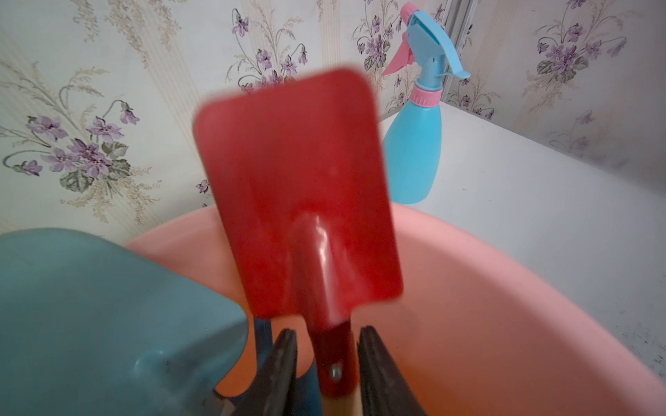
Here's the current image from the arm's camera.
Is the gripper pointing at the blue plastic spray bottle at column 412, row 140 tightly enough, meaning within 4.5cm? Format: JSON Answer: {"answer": false}
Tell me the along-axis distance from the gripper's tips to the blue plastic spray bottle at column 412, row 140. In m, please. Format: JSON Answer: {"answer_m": 0.211}
